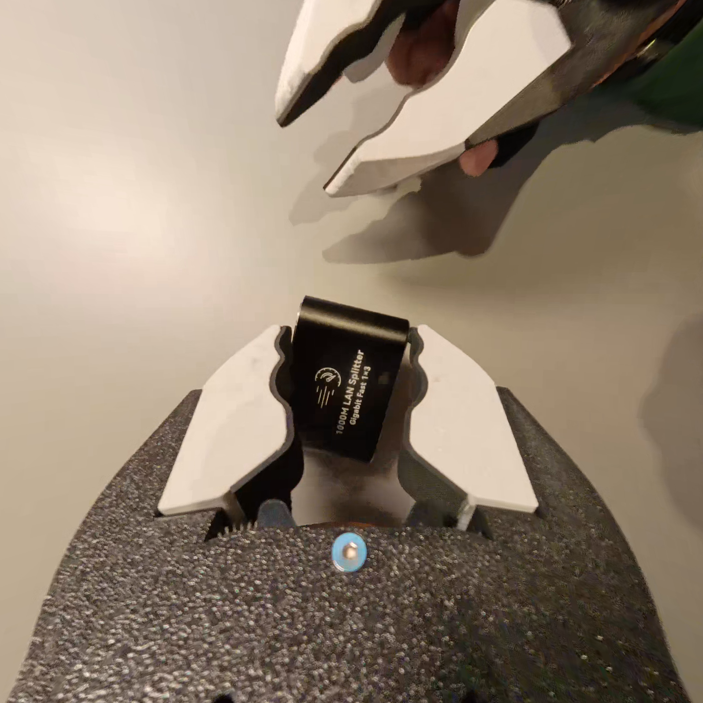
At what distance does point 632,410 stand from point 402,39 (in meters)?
0.255

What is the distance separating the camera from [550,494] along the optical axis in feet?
0.204

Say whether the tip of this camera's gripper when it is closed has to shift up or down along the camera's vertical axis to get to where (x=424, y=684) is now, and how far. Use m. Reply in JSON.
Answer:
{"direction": "down", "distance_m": 0.052}

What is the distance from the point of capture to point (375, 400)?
5.35 inches

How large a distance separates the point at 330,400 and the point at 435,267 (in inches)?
4.34

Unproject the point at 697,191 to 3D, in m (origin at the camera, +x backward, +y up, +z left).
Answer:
(-0.224, 0.122, -0.263)

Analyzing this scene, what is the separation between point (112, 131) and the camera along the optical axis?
0.535ft

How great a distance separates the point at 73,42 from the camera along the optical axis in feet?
0.537

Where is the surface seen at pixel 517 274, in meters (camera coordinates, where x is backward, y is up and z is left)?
(-0.195, 0.051, -0.110)

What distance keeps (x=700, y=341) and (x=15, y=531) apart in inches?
16.87

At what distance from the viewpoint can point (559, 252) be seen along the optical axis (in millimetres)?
201

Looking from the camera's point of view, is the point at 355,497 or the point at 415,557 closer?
the point at 415,557

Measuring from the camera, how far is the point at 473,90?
4.04 inches

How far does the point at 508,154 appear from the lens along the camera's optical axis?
13.2 centimetres

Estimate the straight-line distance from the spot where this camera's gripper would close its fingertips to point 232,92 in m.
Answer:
0.164

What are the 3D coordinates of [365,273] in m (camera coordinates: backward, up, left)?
(-0.179, 0.047, -0.009)

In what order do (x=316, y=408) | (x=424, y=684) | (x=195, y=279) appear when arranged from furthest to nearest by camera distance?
(x=195, y=279), (x=316, y=408), (x=424, y=684)

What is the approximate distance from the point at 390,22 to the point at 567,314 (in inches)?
7.30

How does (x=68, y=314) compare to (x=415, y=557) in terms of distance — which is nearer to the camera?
(x=415, y=557)

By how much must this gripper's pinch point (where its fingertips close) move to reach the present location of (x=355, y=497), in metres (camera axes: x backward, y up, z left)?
(-0.023, -0.093, -0.003)

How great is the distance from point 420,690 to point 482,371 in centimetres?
7.8

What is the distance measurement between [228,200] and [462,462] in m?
0.180

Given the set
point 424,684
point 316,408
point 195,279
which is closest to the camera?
point 424,684

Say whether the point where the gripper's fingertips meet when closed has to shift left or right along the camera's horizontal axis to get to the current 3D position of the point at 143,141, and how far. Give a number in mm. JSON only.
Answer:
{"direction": "left", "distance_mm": 116}

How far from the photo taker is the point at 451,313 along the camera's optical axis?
0.185 meters

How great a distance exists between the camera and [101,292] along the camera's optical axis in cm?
15.5

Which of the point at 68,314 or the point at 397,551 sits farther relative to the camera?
the point at 68,314
